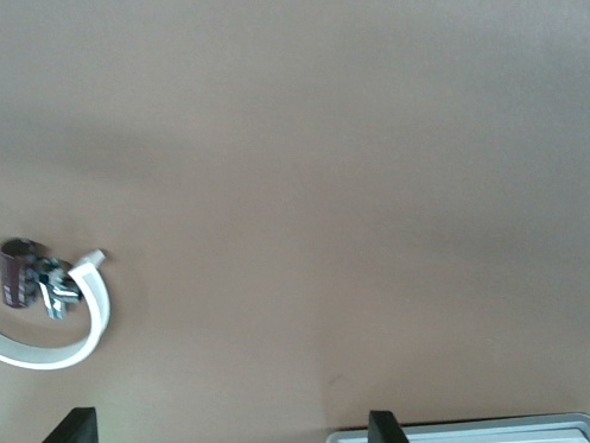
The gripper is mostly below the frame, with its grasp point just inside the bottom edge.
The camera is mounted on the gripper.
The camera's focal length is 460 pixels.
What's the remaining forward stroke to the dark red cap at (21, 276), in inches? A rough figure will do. Roughly 10 inches.
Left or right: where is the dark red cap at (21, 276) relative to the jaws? Left.
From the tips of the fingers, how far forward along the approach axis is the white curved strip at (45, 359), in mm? Roughly 309 millimetres.
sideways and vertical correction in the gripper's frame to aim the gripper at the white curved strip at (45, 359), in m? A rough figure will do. Left by 0.22 metres / down by 0.07 metres.
